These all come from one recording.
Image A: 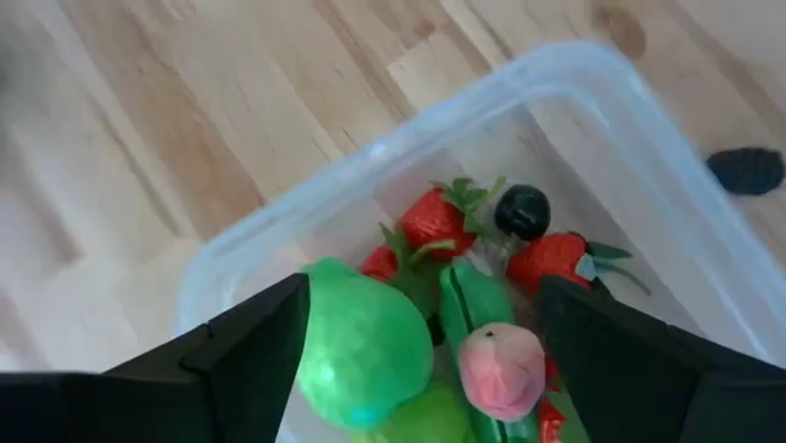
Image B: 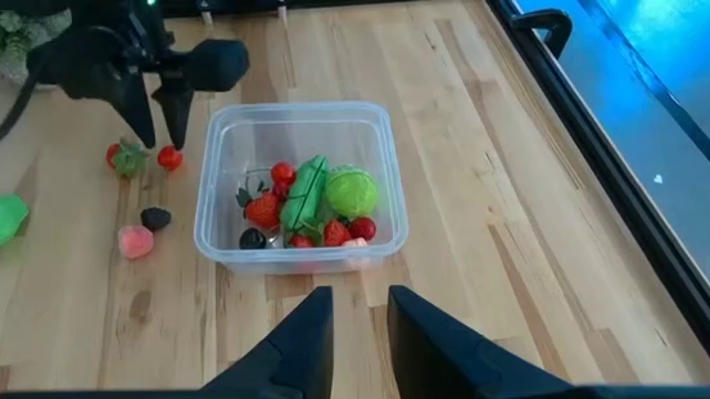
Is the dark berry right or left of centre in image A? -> Right.
